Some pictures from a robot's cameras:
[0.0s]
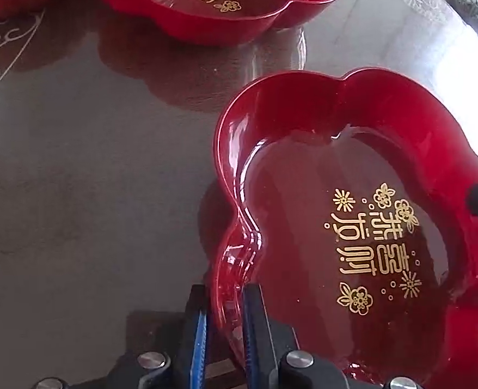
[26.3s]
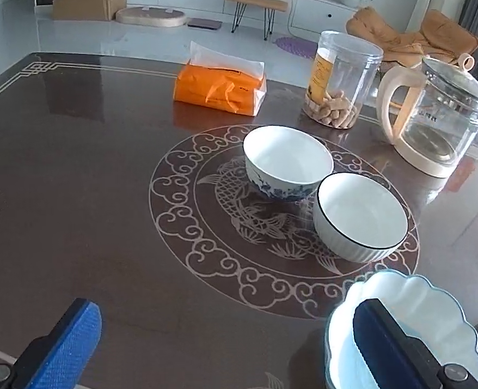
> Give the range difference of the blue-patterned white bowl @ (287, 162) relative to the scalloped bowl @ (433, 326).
14 cm
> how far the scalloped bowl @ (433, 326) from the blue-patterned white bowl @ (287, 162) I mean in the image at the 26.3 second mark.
27 cm
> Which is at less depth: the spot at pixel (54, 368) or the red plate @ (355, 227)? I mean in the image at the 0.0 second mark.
the spot at pixel (54, 368)
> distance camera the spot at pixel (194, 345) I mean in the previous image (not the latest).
8 cm
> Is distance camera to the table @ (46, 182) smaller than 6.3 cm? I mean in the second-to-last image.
no
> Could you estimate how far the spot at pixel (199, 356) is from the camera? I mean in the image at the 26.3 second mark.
26 cm
